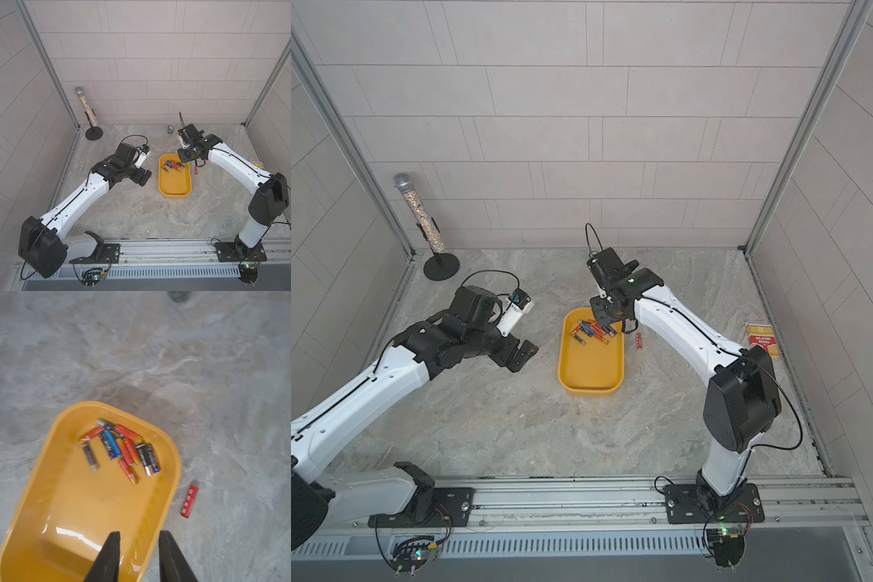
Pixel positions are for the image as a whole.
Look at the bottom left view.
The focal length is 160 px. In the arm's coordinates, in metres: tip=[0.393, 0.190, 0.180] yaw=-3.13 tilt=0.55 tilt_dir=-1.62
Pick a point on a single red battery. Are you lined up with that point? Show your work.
Single red battery: at (189, 501)
Where the gripper would land: (136, 489)
Gap right in the image ~ 0.085 m
Gap up in the image ~ -0.016 m
Image right, in the arm's axes = (cos(yaw), sin(yaw)) = (cos(-3.13), sin(-3.13)) = (-1.000, -0.012)
Image up, in the arm's axes = (-sin(yaw), cos(yaw)) = (0.012, -1.000)
Move = gap right * image right + gap up * image up = 0.085 * (-1.000, -0.012) + (-0.016) * (0.012, -1.000) = (-0.085, 0.015) m
New position = tip + move = (0.393, 0.190) + (-0.085, 0.015) = (0.308, 0.205) m
Distance to move = sqrt((-0.085)**2 + 0.015**2) = 0.086 m
Lined up (within 0.02 m)? 0.086 >= 0.02, so no
